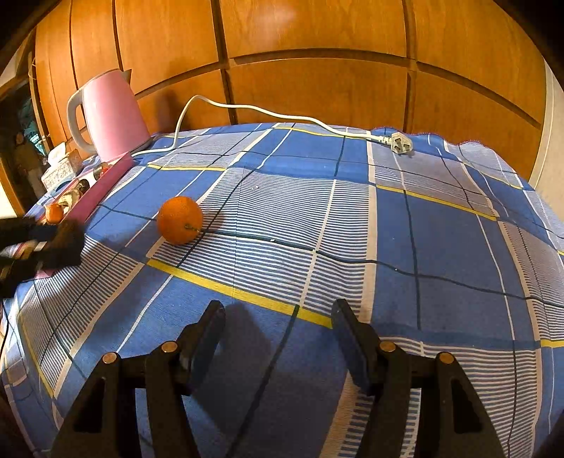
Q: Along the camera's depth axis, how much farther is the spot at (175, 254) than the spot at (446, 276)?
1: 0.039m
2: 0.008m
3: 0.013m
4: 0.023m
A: 1
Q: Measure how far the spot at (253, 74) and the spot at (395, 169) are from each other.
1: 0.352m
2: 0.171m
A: 1
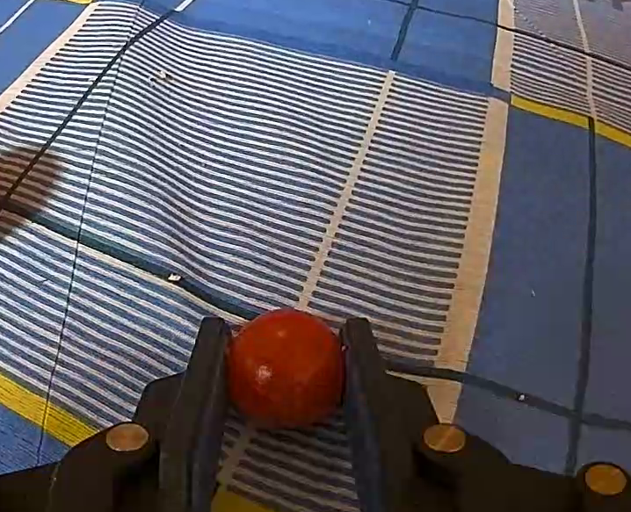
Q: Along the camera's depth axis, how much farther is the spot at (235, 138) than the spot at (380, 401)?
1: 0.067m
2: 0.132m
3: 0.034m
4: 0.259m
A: 1
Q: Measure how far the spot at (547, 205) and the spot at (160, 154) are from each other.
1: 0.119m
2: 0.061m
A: 1
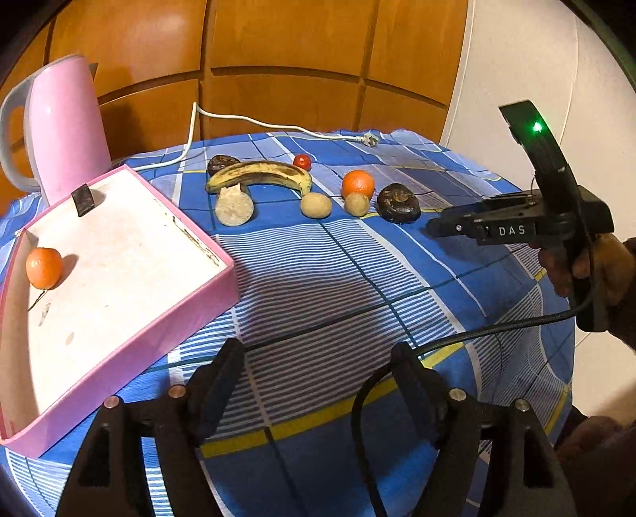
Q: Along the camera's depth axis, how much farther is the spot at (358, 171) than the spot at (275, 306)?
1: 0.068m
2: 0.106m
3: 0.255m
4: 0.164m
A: 2
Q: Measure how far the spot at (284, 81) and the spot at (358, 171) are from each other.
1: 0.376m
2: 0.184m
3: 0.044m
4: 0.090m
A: 1
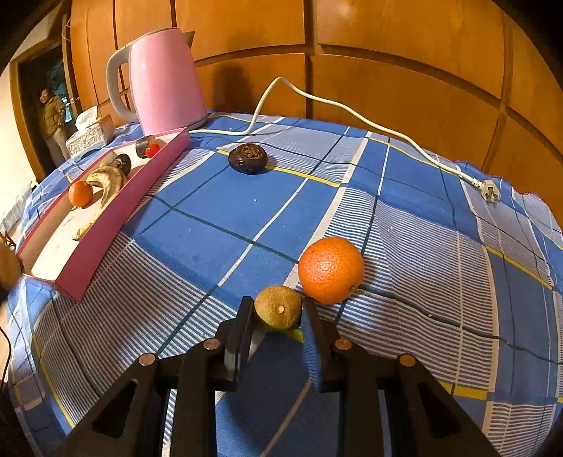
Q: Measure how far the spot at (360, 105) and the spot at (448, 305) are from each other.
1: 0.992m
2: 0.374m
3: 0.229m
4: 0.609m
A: 2
